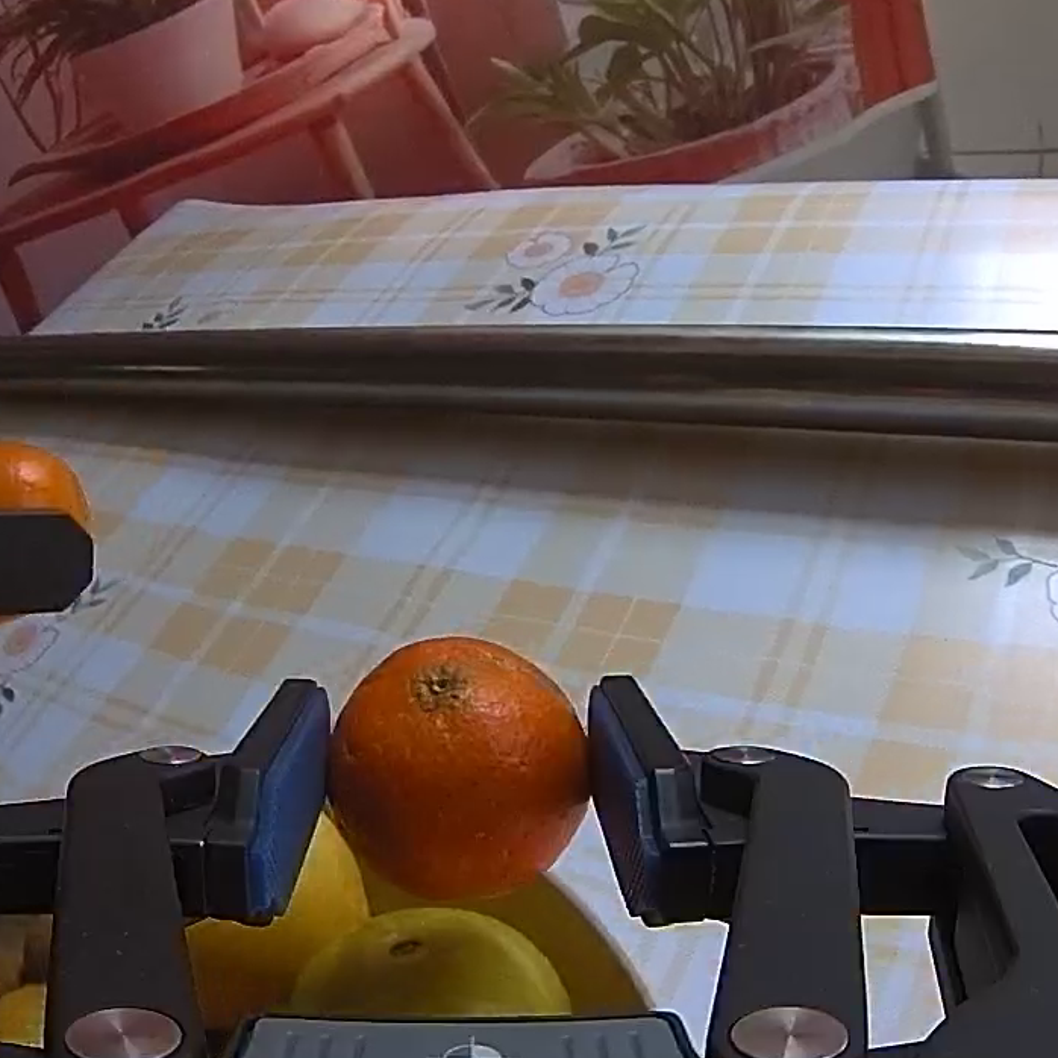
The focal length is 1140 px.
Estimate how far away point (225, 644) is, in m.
0.32
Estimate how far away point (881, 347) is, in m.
0.27
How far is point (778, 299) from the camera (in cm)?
35.3
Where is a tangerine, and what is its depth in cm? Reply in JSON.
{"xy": [455, 766], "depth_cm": 12.9}
